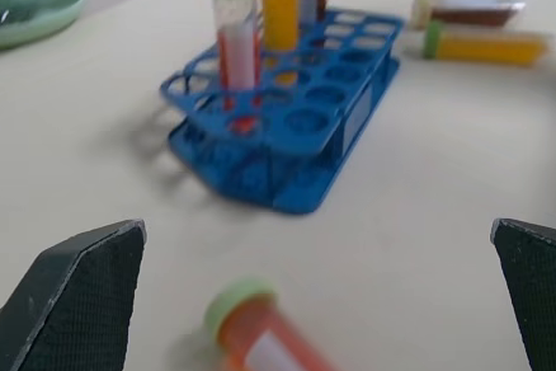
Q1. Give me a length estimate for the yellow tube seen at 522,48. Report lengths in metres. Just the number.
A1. 0.113

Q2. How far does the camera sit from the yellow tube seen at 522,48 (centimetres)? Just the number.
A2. 46.3

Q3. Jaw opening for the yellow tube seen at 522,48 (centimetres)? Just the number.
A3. 3.1

